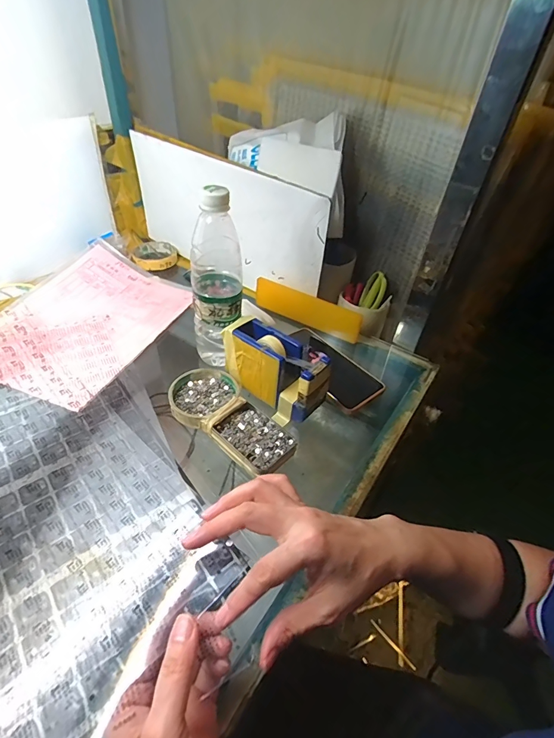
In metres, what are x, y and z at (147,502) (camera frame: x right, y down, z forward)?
(-0.119, 0.122, 0.347)

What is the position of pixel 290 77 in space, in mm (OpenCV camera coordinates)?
(22, -479, 620)

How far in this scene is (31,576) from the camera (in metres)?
0.316

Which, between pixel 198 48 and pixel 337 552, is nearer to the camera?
pixel 337 552

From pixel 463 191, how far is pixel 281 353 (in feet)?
0.911

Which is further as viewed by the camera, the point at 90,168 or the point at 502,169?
the point at 90,168

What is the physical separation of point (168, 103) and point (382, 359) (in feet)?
2.413

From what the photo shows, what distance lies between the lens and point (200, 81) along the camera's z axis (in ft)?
2.468

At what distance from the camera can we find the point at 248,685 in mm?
277

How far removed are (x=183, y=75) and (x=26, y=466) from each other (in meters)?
0.800

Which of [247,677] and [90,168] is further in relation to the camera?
[90,168]

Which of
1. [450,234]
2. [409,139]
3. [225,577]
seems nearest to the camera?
[225,577]

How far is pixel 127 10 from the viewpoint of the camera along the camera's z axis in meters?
0.760

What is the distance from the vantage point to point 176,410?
44.1cm

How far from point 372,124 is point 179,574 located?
0.623 meters

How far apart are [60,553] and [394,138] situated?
0.647 meters

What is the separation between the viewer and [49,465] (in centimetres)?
39.9

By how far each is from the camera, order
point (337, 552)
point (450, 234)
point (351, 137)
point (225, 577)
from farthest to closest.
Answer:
point (351, 137), point (450, 234), point (225, 577), point (337, 552)

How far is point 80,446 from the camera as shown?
418mm

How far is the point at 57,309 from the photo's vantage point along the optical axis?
0.582 m

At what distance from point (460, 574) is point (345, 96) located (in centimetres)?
63.9

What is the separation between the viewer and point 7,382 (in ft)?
1.572

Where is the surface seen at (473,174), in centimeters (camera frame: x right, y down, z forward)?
(21.9, -21.7, 42.0)
